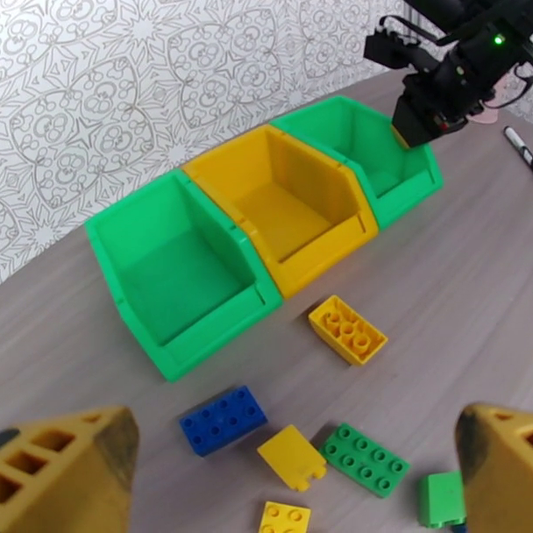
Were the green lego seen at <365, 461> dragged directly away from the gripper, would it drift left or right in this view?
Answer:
right
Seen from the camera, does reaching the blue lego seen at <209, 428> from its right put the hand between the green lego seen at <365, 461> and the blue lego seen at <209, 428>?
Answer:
yes
